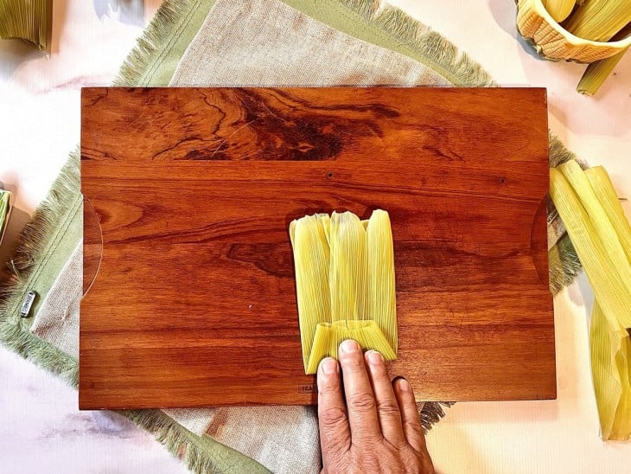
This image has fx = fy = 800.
Query: I'm wondering whether the dried corn husk located at (x=345, y=285) is less wide than 50mm. (yes/no)
Result: No
Query: Tell me how long the wooden cutting board located at (x=280, y=171) is, end to end.
Result: 438mm
Query: Let me know the depth of the dried corn husk located at (x=345, y=285).
Result: 749mm
